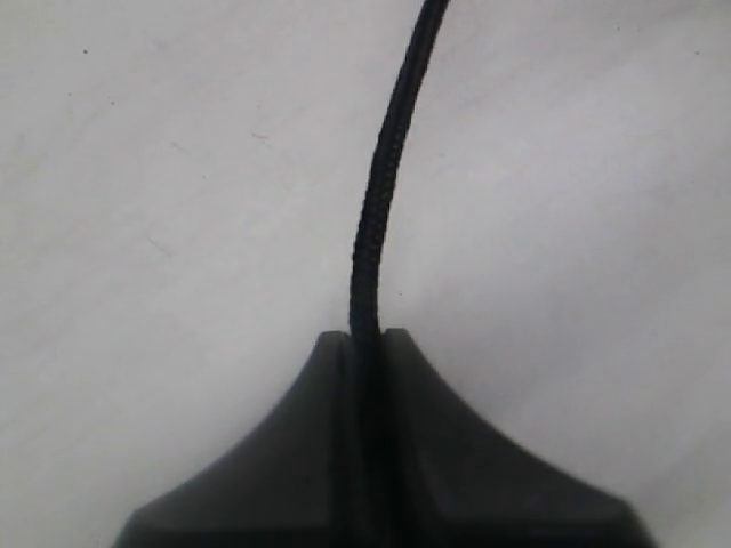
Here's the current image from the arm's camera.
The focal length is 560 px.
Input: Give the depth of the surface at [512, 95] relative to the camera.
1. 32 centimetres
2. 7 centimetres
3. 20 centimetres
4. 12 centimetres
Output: 3
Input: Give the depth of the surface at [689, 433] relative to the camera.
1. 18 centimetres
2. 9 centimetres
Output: 1
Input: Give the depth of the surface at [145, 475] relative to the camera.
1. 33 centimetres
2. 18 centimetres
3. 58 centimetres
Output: 2
